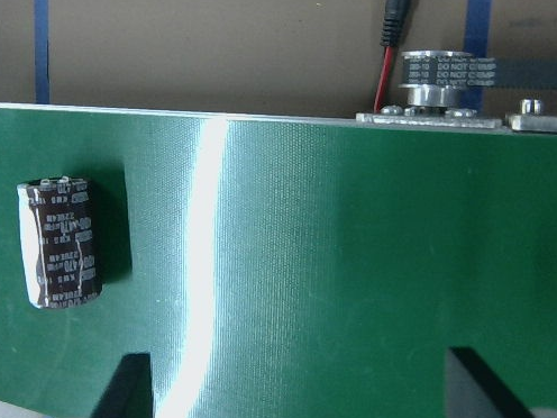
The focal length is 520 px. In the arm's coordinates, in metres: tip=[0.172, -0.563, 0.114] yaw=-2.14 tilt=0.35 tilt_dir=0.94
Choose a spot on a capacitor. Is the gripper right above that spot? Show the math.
Capacitor: at (63, 279)
Going straight down, the gripper lands at: (328, 314)
Error right in the image ≈ -0.109 m
Error up in the image ≈ 0.011 m
Image right, in the arm's axes = (cos(yaw), sin(yaw)) = (cos(-2.14), sin(-2.14)) = (-0.539, -0.842)
Image up, in the arm's axes = (-sin(yaw), cos(yaw)) = (0.842, -0.539)
Move = error right * image right + error up * image up = -0.109 * (-0.539, -0.842) + 0.011 * (0.842, -0.539) = (0.068, 0.086) m
Target = tip + move = (0.172, -0.563) + (0.068, 0.086) = (0.240, -0.477) m
Distance to move = sqrt(0.068^2 + 0.086^2) = 0.110 m
Lined up (within 0.02 m)? 0.110 >= 0.02, so no
